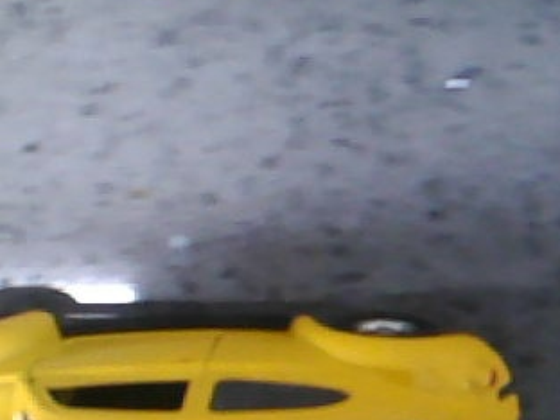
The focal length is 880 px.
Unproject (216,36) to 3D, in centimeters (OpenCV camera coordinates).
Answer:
(-1.0, -2.7, 14.3)

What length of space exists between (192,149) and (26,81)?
2.9cm

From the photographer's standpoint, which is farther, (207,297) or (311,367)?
(207,297)

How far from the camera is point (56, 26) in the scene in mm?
144

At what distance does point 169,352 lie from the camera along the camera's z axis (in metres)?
0.119

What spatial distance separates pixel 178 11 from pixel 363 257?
0.162 feet

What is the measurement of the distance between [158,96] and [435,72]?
1.74 inches

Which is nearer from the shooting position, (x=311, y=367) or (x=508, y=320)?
(x=311, y=367)

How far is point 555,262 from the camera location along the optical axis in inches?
5.65

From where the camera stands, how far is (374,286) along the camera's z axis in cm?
14.5

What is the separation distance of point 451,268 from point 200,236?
0.041m

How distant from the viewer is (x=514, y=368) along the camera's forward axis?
0.477 ft

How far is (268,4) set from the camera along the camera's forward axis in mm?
142

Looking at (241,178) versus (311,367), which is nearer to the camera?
(311,367)

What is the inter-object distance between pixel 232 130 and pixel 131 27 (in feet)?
0.075

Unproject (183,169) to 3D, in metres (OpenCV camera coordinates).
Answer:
(-0.016, -0.007, 0.145)

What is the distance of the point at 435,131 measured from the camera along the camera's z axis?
14.3cm

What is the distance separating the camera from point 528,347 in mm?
145

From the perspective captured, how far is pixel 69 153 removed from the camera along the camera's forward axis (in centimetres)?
14.5

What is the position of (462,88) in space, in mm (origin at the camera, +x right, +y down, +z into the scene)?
(29, -19, 142)
